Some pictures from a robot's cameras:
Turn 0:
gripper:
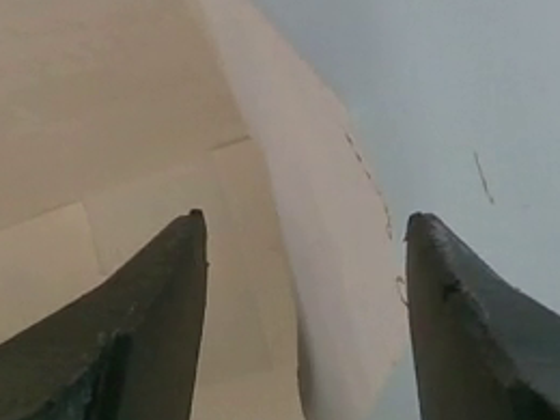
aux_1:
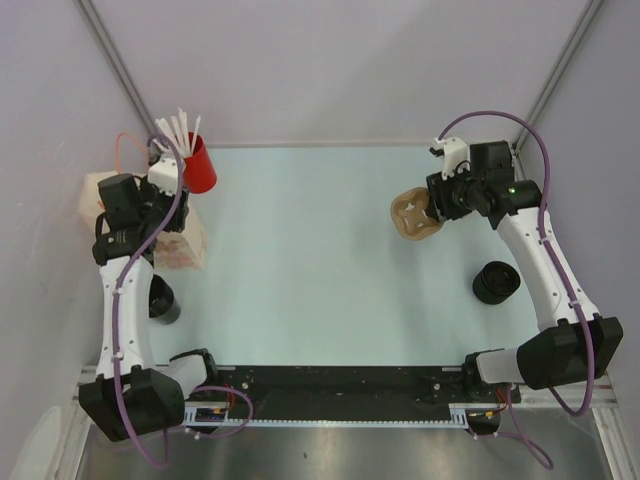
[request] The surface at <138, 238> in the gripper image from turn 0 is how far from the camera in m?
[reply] 0.411
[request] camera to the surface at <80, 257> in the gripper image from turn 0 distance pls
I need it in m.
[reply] 0.417
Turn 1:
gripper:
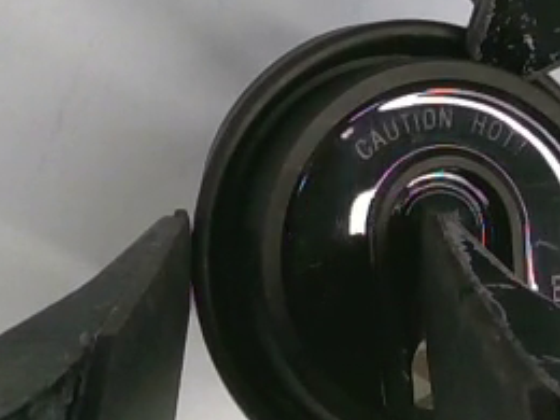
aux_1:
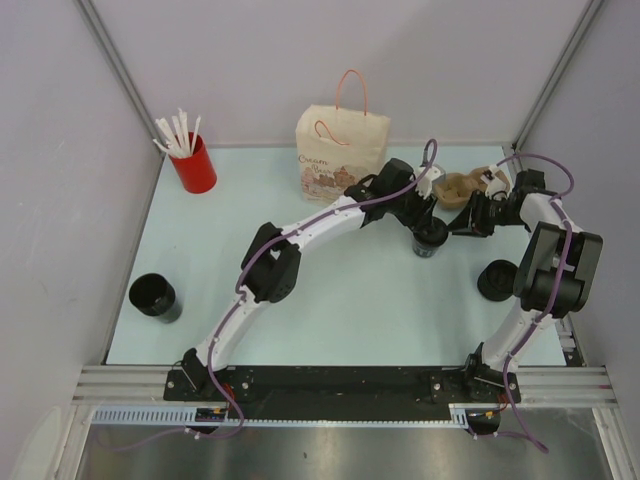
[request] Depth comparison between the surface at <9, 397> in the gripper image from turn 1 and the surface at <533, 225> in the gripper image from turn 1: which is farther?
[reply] surface at <533, 225> in the gripper image from turn 1
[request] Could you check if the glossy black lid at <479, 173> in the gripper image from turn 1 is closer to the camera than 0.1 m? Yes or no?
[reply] No.
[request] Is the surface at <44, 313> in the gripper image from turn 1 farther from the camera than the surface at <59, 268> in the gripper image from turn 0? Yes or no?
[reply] No.
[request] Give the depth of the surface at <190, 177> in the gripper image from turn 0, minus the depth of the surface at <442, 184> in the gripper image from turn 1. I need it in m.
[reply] 0.259
